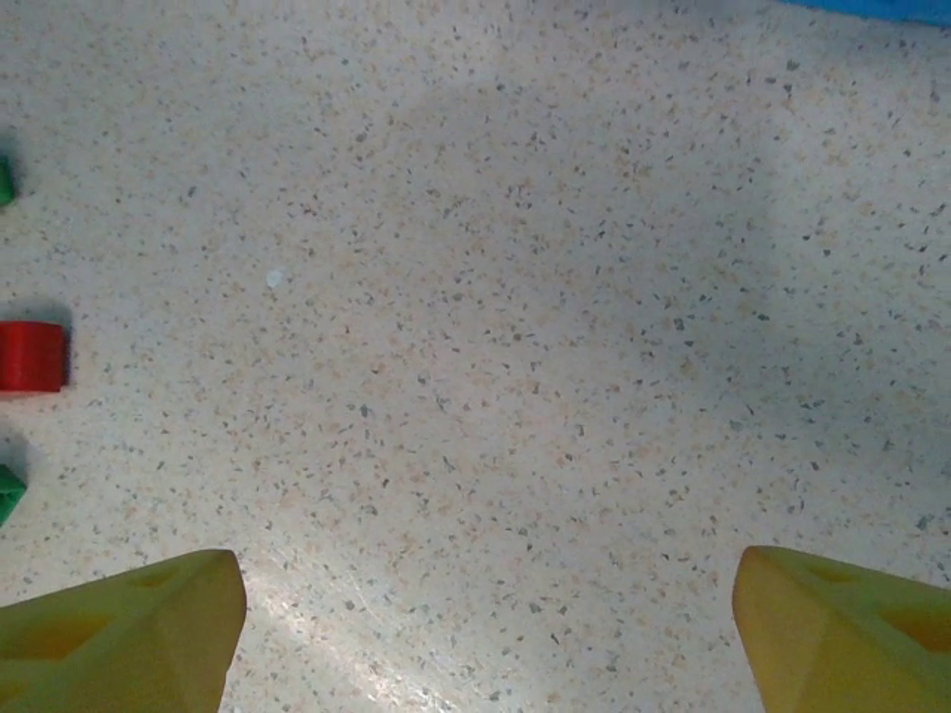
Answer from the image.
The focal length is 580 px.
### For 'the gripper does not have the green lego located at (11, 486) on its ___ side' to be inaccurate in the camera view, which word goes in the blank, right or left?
left

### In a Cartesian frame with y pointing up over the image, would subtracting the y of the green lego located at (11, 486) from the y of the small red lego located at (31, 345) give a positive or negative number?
positive

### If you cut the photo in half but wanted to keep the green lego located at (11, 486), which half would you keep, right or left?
left

